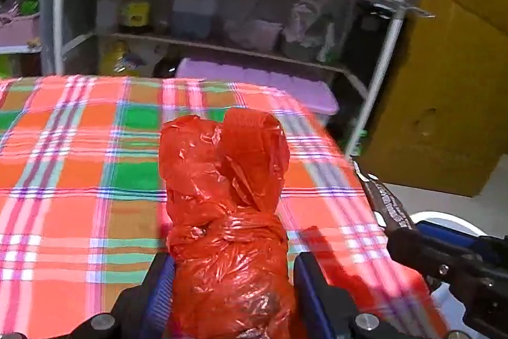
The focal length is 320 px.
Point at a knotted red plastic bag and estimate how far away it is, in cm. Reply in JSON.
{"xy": [235, 303], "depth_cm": 9.9}
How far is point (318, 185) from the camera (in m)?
0.327
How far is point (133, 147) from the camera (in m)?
0.321
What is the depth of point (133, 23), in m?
1.045
